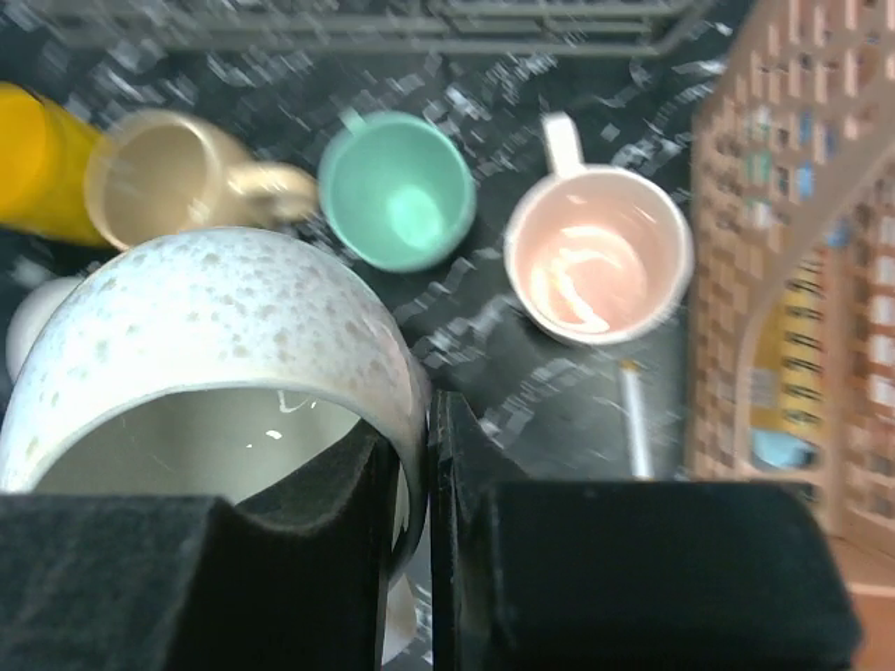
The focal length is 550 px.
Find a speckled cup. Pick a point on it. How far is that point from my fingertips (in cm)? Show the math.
Where the fingertips would meet: at (418, 402), depth ≈ 14.9 cm
Speckled cup: at (241, 318), depth ≈ 10.6 cm
Ahead = object depth - fingertip depth = 10.6 - 14.9 = -4.3 cm
Right of the fingertips ≈ -3.2 cm
Down from the fingertips ≈ -2.1 cm
Straight-line distance = sqrt(ahead^2 + right^2 + down^2) = sqrt((-4.3)^2 + (-3.2)^2 + (-2.1)^2) = 5.8 cm
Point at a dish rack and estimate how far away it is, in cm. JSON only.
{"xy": [625, 28], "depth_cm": 35.8}
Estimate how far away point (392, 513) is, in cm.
11.8
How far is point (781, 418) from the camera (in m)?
0.26
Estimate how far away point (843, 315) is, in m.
0.32
